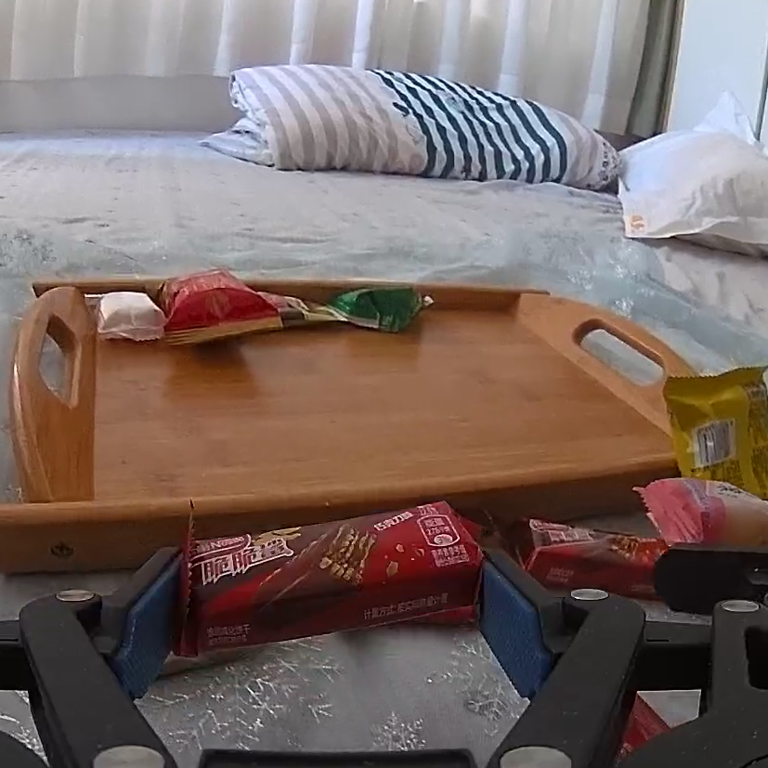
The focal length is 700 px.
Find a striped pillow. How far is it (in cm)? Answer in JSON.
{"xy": [306, 117], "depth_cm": 119.4}
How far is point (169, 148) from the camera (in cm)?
131.9
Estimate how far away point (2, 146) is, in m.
1.226
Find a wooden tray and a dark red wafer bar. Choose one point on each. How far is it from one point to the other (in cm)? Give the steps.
Wooden tray: pixel (482, 407), depth ≈ 35.8 cm
Dark red wafer bar: pixel (405, 566), depth ≈ 14.7 cm
Offset in the image plane ≈ 6.9 cm
Depth offset = 35.8 - 14.7 = 21.1 cm
Distance = √(offset in the image plane² + depth offset²) = √(6.9² + 21.1²) = 22.2 cm
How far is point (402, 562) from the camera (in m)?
0.147
